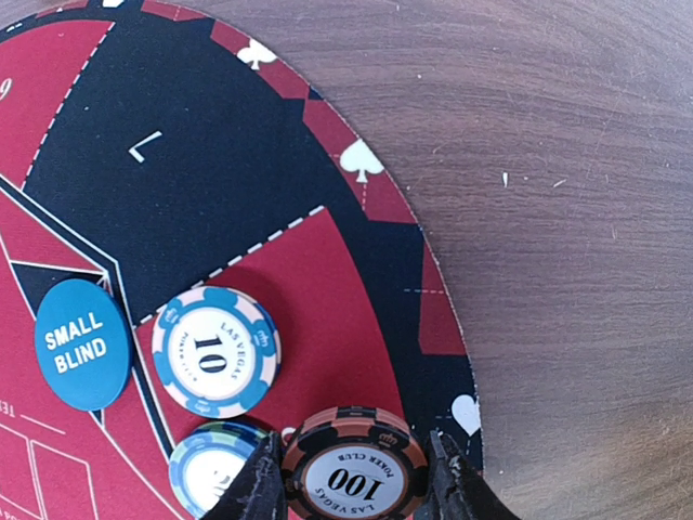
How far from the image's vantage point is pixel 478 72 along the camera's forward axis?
4.97 inches

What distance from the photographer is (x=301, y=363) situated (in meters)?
0.110

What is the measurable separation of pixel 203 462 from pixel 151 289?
0.060 metres

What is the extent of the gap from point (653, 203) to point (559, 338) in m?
0.080

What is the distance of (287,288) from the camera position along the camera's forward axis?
11.3cm

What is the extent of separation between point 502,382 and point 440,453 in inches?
1.92

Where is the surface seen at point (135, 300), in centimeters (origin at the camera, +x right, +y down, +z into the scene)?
(-7.4, 1.5, 11.1)

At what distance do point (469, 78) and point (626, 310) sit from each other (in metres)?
0.111

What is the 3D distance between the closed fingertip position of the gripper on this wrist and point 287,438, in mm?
27

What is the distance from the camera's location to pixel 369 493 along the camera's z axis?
0.273ft

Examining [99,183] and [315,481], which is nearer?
[315,481]

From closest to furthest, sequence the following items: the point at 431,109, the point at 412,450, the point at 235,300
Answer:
1. the point at 412,450
2. the point at 235,300
3. the point at 431,109

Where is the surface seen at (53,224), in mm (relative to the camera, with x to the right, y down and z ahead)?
(-119, -13, 113)

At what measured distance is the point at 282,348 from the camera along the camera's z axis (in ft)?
0.363

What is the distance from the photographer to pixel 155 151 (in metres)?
0.116

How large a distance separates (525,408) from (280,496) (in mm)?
92

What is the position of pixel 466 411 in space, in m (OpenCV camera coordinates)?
(0.038, 0.051, 0.110)

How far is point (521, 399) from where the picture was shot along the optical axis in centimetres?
11.4

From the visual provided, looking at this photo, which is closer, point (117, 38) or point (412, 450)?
point (412, 450)

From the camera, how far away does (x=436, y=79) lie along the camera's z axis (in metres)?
0.125

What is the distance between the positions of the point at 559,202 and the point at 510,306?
0.044 metres

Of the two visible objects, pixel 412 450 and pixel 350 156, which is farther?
pixel 350 156

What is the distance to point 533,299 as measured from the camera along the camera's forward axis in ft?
0.385

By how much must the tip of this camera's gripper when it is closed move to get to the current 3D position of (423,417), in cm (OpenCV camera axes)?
(2.2, -0.3, 1.7)

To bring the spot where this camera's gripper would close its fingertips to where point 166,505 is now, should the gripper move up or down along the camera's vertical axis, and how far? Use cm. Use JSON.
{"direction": "down", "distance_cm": 3.8}

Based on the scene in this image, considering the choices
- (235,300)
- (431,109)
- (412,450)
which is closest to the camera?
(412,450)

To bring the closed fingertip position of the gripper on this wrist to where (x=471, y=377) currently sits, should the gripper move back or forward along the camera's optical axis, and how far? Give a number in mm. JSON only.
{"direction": "forward", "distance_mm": 19}
